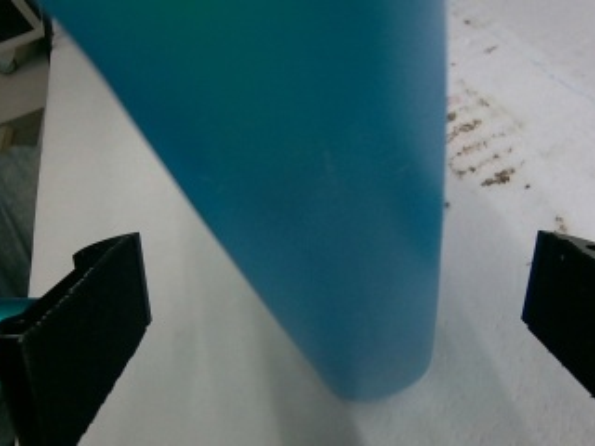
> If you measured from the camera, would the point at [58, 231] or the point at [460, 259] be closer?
the point at [460, 259]
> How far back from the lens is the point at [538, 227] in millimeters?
169 millimeters
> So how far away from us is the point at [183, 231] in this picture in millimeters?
210 millimeters
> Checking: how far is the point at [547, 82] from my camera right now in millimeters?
211 millimeters
